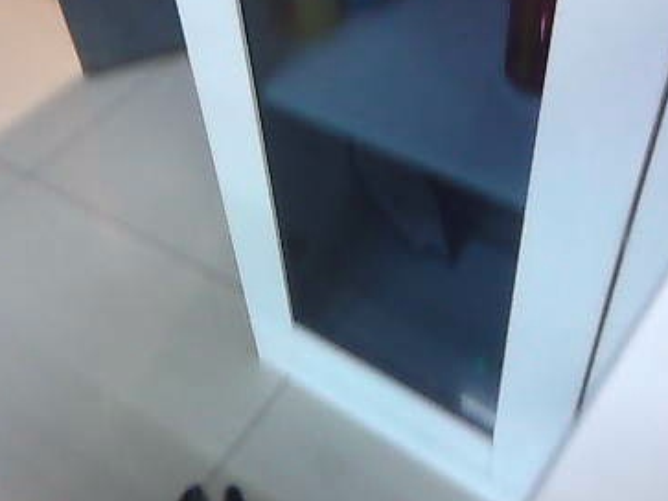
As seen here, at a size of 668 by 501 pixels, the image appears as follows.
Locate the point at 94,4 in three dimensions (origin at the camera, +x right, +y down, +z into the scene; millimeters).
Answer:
(-420, -431, 1422)

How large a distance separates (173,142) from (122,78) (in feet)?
0.724

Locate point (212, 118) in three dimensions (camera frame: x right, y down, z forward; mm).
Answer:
(-114, -124, 777)

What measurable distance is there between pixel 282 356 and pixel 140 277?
27.9 cm

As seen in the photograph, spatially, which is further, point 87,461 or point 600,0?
point 87,461

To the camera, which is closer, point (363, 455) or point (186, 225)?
point (363, 455)

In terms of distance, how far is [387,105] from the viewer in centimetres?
65.8

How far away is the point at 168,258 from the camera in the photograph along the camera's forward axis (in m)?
1.234

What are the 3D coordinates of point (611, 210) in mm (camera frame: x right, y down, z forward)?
(182, -27, 562)

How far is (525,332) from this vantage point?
28.27 inches

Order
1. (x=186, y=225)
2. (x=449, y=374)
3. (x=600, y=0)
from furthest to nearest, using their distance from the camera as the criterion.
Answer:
(x=186, y=225), (x=449, y=374), (x=600, y=0)

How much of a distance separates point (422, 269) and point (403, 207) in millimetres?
80

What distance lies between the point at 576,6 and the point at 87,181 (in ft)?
3.384

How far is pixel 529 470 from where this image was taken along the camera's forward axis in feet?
2.894

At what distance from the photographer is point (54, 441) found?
3.463 ft

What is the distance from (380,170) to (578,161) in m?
0.239

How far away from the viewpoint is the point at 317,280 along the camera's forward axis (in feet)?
3.114

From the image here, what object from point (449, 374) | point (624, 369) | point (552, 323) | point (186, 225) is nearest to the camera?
point (624, 369)

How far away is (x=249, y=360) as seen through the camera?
1115 mm

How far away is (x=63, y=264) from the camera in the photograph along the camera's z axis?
123.6cm

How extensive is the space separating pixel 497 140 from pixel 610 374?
426mm

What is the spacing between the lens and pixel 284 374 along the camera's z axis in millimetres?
1096

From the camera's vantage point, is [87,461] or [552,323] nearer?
[552,323]
